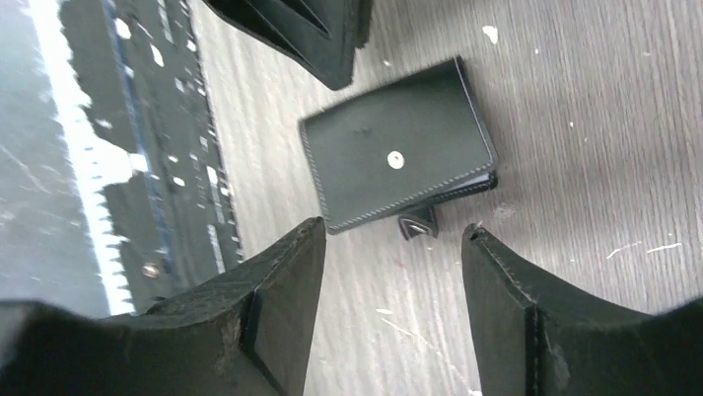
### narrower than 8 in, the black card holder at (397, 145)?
Yes

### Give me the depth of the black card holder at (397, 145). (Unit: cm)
Roughly 23.2 cm

